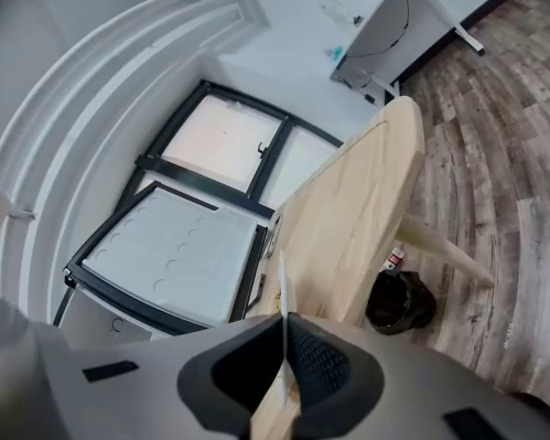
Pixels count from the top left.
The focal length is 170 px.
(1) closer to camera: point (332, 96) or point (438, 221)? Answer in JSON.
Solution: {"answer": "point (438, 221)"}
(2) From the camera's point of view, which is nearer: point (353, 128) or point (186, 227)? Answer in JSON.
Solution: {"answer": "point (186, 227)"}
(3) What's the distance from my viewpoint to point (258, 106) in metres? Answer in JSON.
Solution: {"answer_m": 1.32}
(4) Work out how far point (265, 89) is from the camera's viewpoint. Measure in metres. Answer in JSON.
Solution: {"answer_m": 1.22}
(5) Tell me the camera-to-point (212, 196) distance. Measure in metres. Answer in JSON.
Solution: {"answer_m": 1.09}
